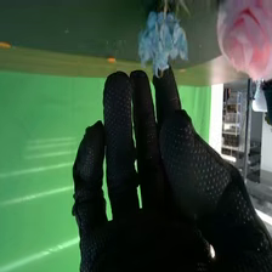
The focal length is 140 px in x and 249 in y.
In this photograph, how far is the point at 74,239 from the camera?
0.39m

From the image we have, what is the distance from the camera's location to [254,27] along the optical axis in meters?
0.10

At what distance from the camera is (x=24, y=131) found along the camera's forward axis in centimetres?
31.0

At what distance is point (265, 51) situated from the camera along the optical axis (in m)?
0.10

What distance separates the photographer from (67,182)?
14.43 inches
